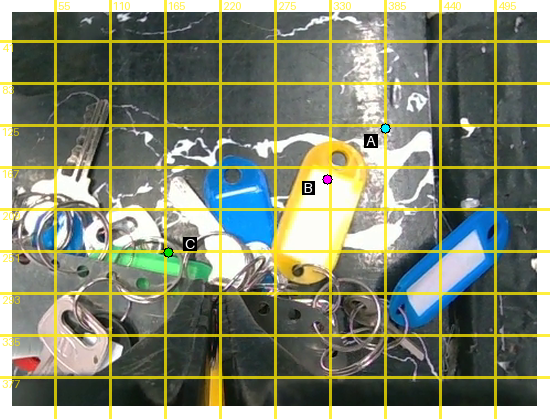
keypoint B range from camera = 0.161 meters.
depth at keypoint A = 0.166 meters.
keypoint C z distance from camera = 0.163 meters.
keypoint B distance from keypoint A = 0.027 meters.
